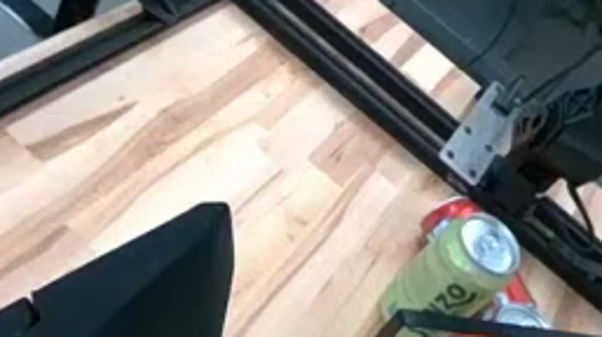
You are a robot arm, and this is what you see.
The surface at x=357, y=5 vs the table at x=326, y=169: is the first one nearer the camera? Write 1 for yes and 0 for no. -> 0
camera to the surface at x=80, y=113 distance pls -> The depth is 63.8 cm.
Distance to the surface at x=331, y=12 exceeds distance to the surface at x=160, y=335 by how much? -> 80.1 cm more distance.
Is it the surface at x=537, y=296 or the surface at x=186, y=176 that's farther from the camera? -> The surface at x=537, y=296 lies farther out.
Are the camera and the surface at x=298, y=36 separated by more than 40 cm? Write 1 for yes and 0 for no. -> 1
